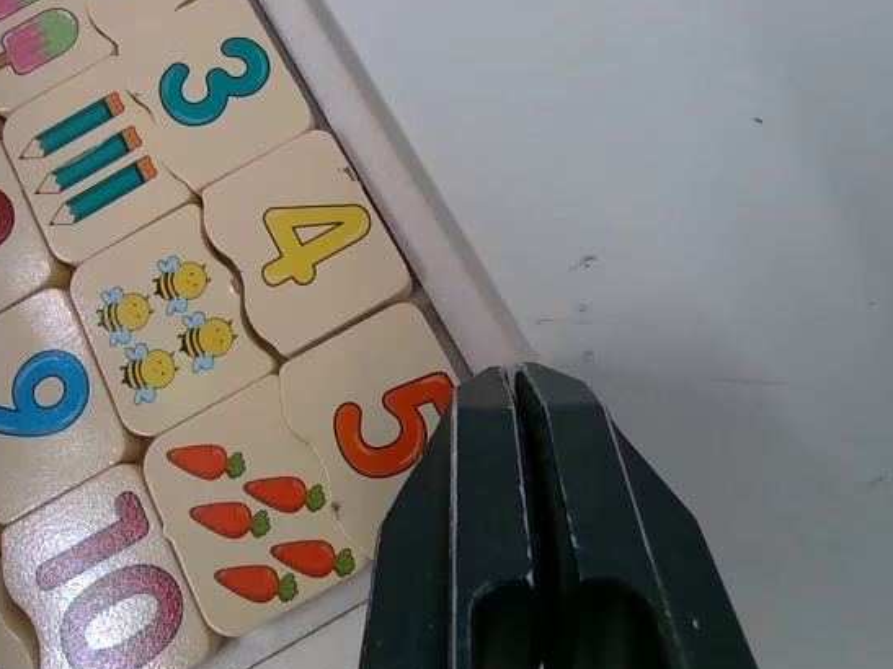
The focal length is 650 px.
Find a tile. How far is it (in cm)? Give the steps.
Location: (95, 578)
Opposite edges: (34, 627), (176, 563)
Size in pixels = sqrt((176 - 34)**2 + (627 - 563)**2) = 156 px
Physical size ~ 2.6 cm
Distance = focal length * physical size / size in pixels = 650 * 2.6 / 156 = 10.8 cm
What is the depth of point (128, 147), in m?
0.122
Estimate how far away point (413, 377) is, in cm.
10.9
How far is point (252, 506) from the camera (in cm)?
10.7
